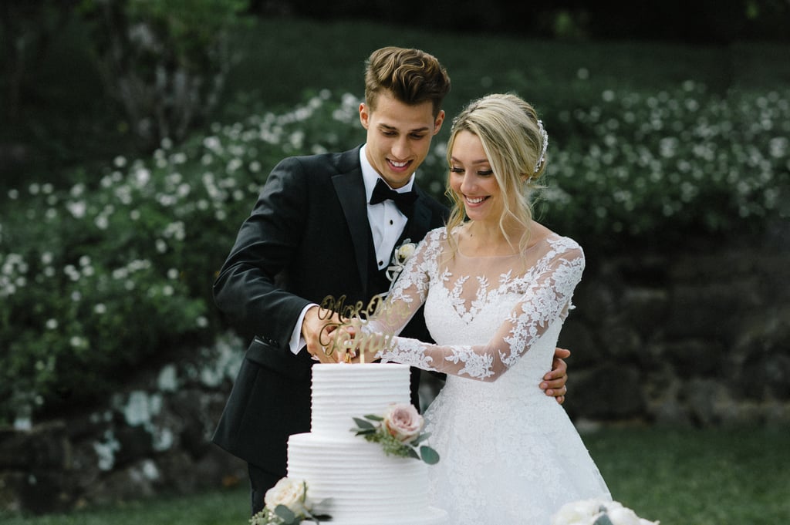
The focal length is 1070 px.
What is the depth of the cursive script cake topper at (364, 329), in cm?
339.6
